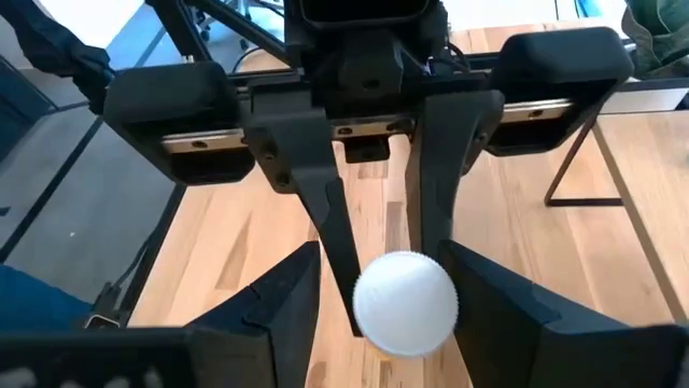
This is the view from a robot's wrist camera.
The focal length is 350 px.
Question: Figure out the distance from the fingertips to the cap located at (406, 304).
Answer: Roughly 24 mm.

